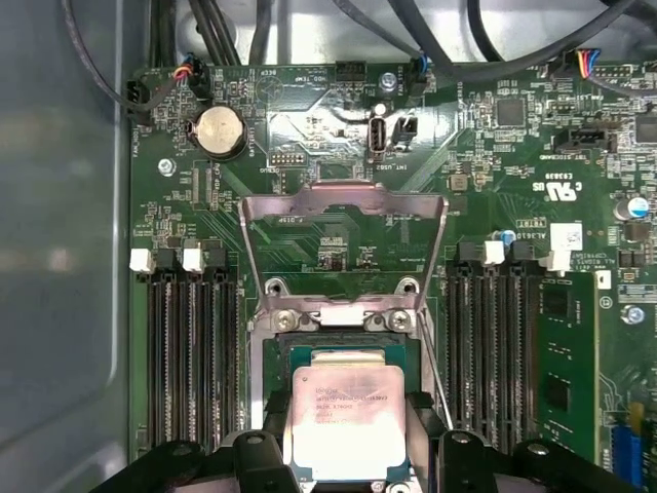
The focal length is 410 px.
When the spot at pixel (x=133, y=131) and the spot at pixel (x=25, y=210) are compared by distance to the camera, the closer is the spot at pixel (x=25, y=210).
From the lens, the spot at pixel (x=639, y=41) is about 18 centimeters away.
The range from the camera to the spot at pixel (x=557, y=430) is 15 centimeters.
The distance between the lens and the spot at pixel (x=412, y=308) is 17 centimeters.
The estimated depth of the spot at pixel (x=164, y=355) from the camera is 17 centimeters.
